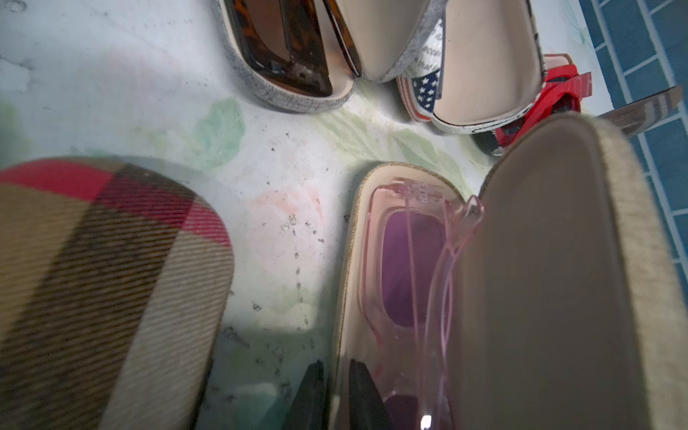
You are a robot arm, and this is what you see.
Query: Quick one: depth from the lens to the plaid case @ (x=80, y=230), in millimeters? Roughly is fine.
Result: 55
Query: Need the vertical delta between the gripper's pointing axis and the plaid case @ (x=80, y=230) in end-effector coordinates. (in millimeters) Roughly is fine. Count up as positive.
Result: 63
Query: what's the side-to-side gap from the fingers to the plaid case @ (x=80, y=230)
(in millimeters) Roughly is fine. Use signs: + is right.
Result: -59
